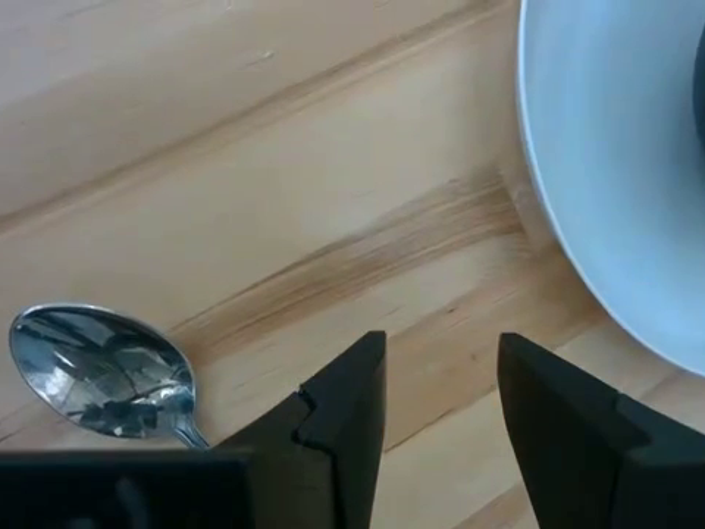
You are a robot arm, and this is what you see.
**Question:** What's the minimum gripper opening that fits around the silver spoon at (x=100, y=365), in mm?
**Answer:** around 42 mm

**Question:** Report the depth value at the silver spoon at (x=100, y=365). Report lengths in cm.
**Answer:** around 16.0 cm

